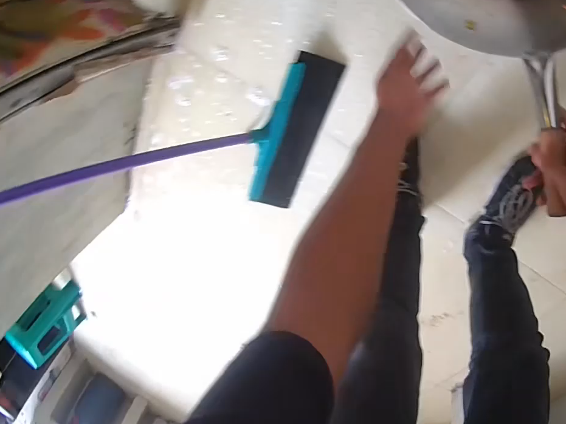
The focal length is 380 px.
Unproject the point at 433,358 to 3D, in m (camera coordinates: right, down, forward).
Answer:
(0.446, 0.459, 1.024)

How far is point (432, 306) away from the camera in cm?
95.4

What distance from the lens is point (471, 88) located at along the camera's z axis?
0.62m

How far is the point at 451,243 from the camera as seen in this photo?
807mm

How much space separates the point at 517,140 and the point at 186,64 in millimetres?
752

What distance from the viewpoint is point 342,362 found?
0.857 feet

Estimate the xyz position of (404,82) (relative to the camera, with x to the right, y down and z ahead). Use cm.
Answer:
(14.3, -16.0, 41.9)

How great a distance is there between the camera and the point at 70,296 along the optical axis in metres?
1.78

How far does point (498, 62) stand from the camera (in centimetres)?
56.8

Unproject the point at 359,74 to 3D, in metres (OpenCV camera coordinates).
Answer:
(0.141, -0.271, 0.685)

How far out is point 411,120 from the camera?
15.94 inches

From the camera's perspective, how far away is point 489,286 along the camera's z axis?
0.53 meters

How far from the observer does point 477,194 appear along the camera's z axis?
2.368 feet
